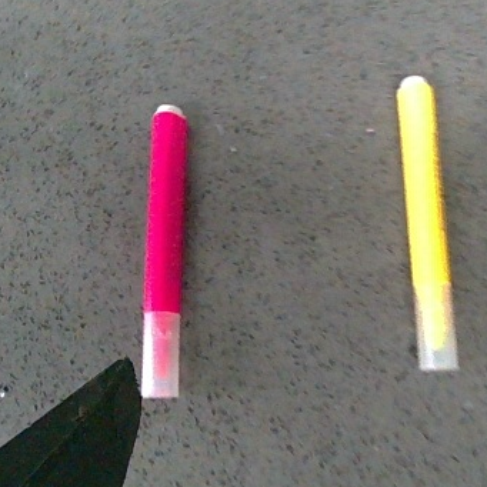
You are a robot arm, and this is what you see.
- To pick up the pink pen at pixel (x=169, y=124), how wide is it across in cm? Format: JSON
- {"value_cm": 1.5}
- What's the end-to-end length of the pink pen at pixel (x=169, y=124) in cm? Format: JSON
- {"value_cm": 12.9}
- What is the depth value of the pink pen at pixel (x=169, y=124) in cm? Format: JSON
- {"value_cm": 25.8}
